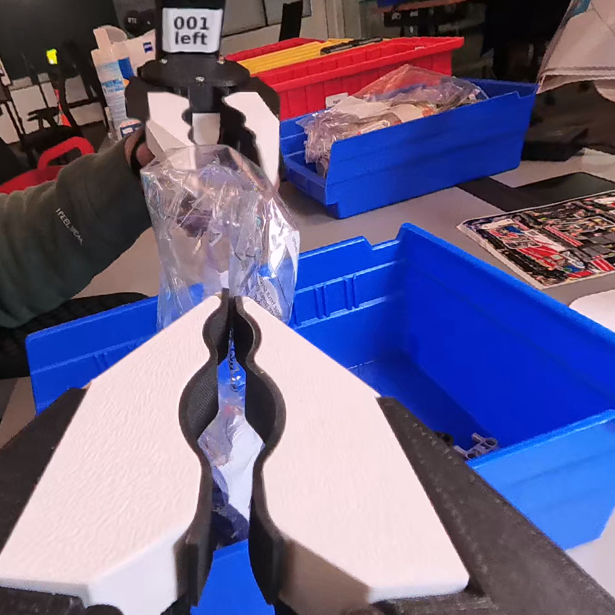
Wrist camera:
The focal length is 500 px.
Is the spot at pixel (189, 538) more remote from the camera than the sticker sheet at (597, 231)? Reply YES or NO.
NO

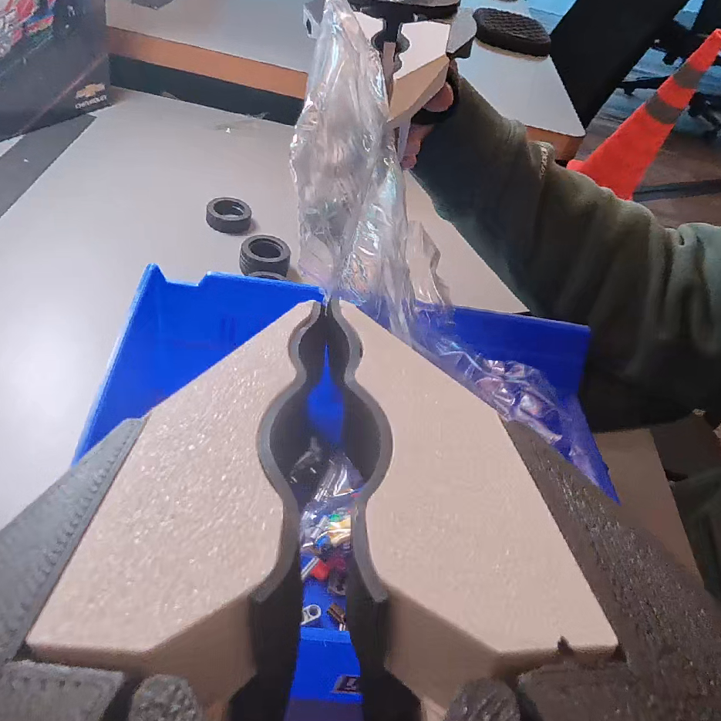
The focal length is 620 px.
Is the spot at pixel (95, 68) more remote from the camera than the grey tabletop at (37, 201)? Reply YES or NO.
YES

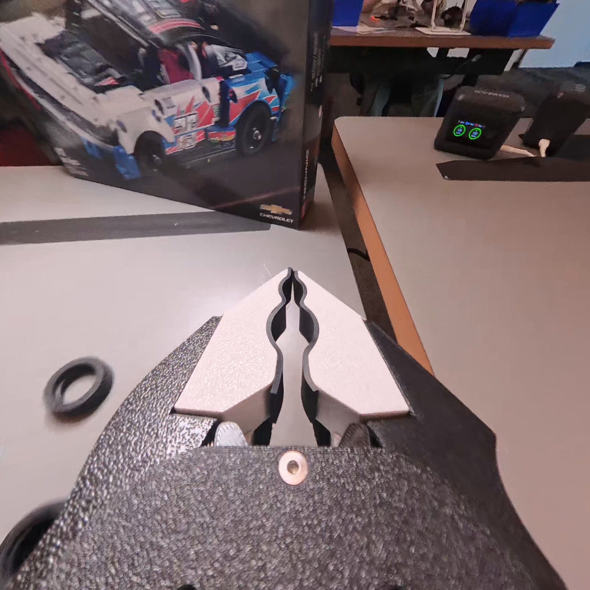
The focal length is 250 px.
Is the black rubber tyre at (78, 387) more remote from the camera than the spot at pixel (104, 205)? Reply YES or NO.
NO

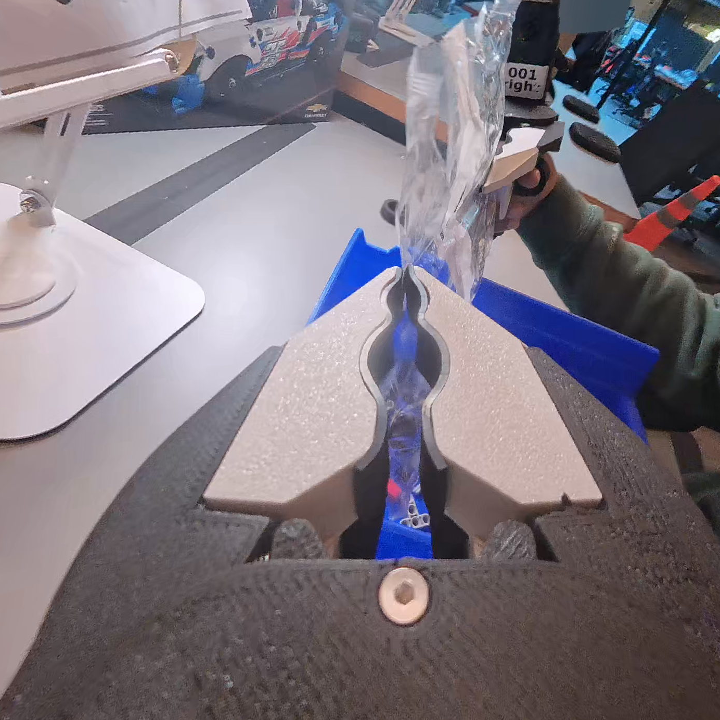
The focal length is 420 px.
Is the spot at pixel (625, 257) more remote from the camera than the spot at pixel (196, 150)? Reply YES or NO.
NO

